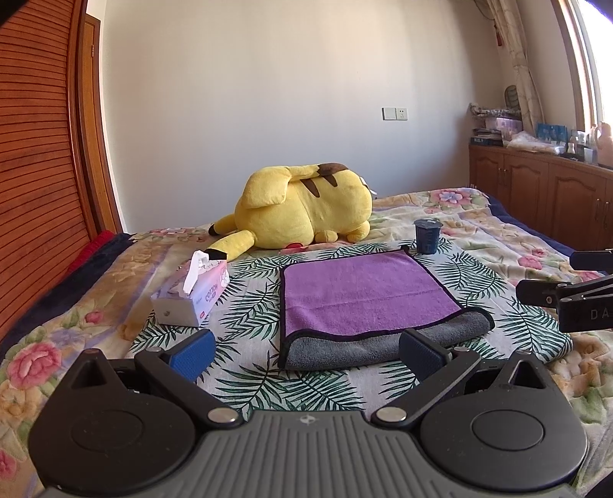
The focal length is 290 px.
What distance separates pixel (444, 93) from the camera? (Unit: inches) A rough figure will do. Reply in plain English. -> The estimated depth of pixel (444, 93) from the camera is 59in.
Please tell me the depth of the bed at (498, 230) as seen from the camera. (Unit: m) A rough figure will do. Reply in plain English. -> The bed at (498, 230) sits 0.74m from the camera.
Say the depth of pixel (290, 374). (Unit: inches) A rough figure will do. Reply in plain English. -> Pixel (290, 374) lies at roughly 13in from the camera.
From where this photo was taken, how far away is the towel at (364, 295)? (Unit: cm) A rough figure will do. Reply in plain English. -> The towel at (364, 295) lies at roughly 46cm from the camera.
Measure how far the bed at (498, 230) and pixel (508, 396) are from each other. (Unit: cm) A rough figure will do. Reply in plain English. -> distance from the bed at (498, 230) to pixel (508, 396) is roughly 88cm
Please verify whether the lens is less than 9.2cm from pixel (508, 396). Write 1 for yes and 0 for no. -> 1
